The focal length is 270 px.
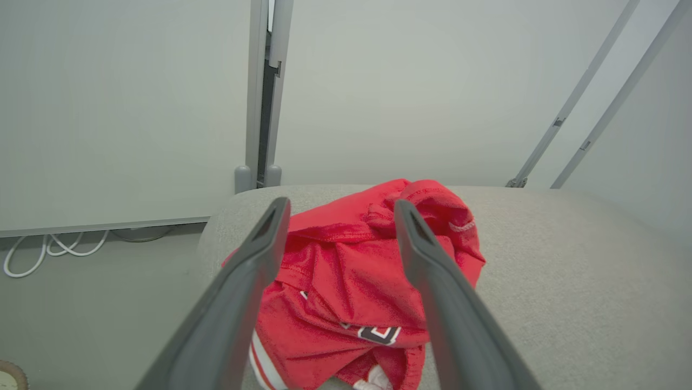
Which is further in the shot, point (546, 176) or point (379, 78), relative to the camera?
point (546, 176)

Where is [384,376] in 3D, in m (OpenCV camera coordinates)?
(0.033, 0.152, 0.215)

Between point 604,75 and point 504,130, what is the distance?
37.6 centimetres

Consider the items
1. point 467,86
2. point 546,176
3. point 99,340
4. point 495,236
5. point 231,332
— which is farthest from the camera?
point 546,176

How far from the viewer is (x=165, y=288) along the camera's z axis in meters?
0.615

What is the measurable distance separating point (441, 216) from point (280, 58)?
502mm

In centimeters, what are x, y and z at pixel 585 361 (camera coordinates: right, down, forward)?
(26.7, 18.6, 27.4)

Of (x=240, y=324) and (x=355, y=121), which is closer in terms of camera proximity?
(x=240, y=324)

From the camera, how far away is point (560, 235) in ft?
1.592

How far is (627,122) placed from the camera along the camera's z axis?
31.92 inches

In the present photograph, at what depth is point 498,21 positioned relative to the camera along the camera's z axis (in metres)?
0.659

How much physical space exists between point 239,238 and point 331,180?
18.88 inches

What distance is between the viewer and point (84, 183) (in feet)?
1.819

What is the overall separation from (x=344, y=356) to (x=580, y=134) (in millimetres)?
1202

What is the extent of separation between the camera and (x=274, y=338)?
0.184m

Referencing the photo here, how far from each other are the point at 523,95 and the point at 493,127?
13.0 cm

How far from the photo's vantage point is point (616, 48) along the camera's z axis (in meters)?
0.808

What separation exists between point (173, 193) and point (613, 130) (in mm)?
1374

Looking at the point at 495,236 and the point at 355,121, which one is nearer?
the point at 495,236

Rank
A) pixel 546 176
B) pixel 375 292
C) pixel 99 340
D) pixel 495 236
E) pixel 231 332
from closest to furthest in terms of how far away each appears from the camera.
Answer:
pixel 231 332 < pixel 375 292 < pixel 495 236 < pixel 99 340 < pixel 546 176

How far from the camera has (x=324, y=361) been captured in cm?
18.6

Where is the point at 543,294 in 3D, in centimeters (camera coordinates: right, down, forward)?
(26.7, 13.6, 34.3)

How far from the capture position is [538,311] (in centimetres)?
31.7
